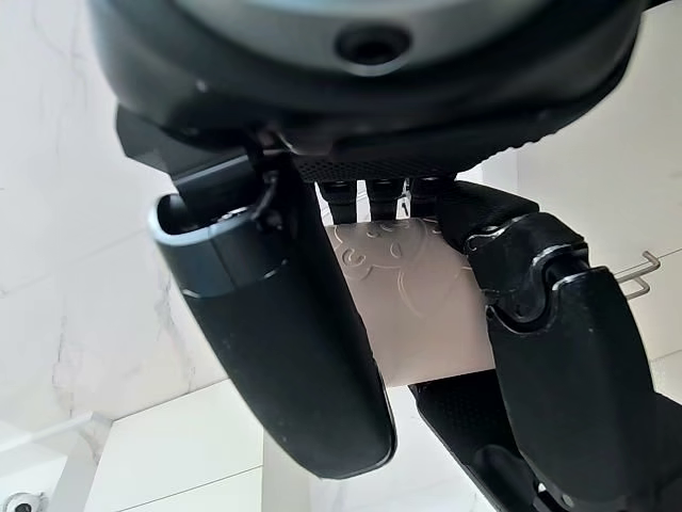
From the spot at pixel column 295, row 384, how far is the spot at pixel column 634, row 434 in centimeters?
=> 8.7 cm or so.
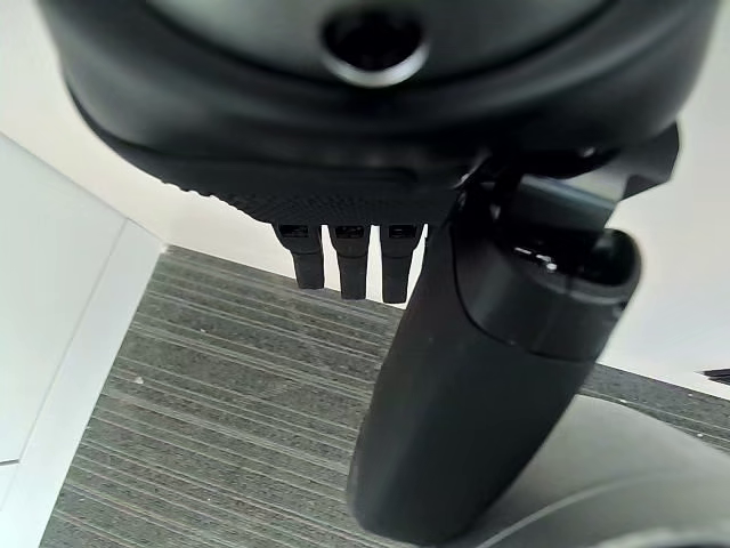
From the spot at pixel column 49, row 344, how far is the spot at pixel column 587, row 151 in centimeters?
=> 60.9 cm or so.
